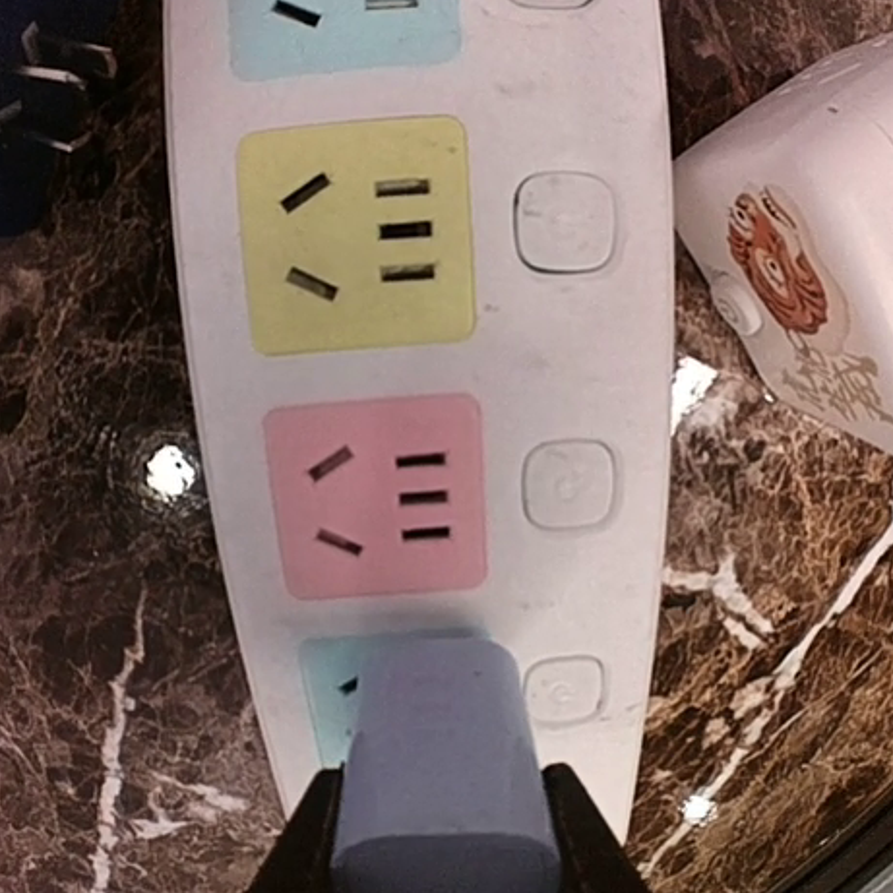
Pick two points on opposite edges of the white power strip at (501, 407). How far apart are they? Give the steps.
Actual size ≈ 7.5 cm
Edge pixels: (198, 407), (667, 407)
Apparent size = 667 - 198 = 469 px
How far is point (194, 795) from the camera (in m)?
0.162
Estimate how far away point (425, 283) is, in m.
0.095
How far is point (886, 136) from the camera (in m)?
0.066
